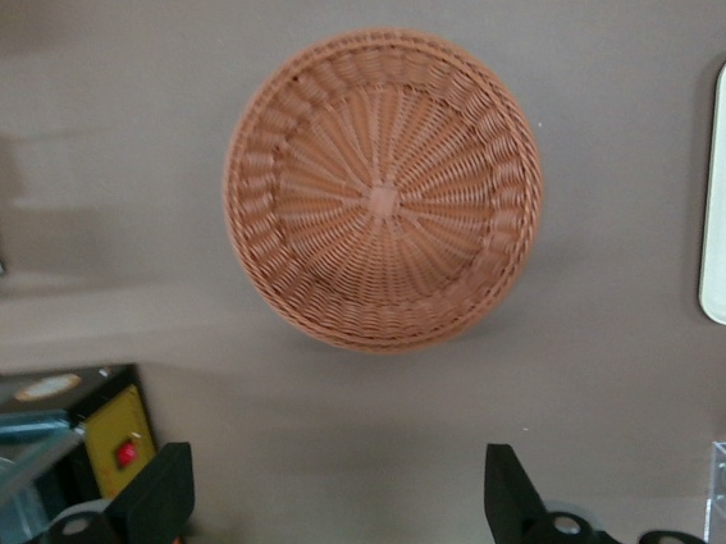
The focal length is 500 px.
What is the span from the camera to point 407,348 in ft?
1.605

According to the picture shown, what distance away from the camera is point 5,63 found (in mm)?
534

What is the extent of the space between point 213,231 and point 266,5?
9.05 inches

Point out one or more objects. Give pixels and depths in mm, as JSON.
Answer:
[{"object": "basket", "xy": [383, 190], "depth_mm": 503}]

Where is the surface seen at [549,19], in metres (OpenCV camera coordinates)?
(0.173, -0.233, 0.459)

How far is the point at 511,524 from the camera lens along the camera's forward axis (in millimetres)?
114

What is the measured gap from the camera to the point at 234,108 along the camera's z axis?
20.22 inches

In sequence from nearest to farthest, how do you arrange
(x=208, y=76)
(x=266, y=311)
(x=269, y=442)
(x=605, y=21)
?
(x=605, y=21), (x=208, y=76), (x=266, y=311), (x=269, y=442)

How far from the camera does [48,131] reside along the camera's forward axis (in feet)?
1.785

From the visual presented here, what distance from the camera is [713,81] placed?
45.2 centimetres

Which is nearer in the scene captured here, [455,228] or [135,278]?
[455,228]

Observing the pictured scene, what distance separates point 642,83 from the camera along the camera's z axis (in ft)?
1.510

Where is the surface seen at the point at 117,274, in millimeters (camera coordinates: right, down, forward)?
(-278, 3, 571)

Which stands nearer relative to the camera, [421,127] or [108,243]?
[421,127]

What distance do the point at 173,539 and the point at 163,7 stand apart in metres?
0.518

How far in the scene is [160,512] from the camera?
0.415 ft

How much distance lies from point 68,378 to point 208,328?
16.6cm

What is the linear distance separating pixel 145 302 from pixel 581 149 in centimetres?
49.6
